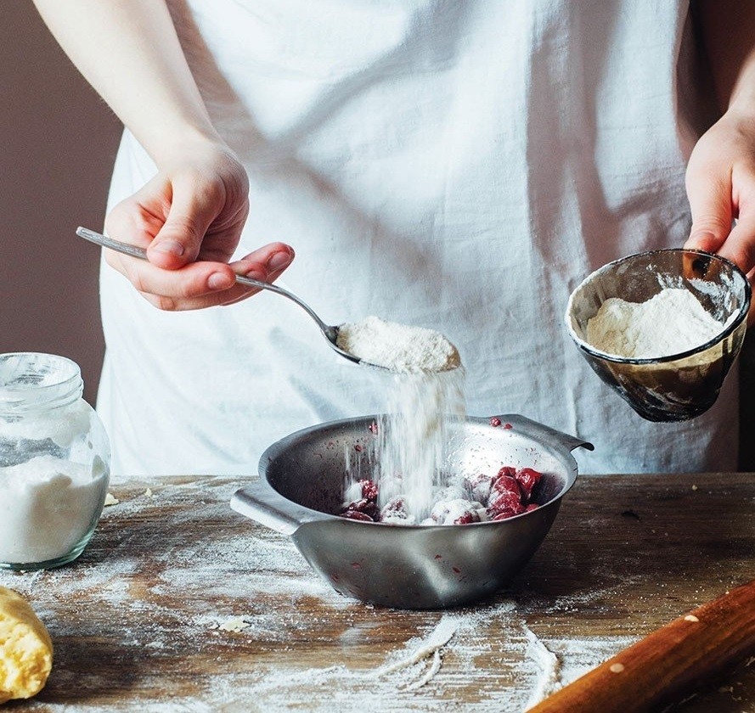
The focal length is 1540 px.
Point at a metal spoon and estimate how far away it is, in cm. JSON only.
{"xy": [239, 280], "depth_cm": 76.5}
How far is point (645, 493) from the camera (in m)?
0.844
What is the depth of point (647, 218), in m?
0.895
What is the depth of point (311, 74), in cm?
87.3
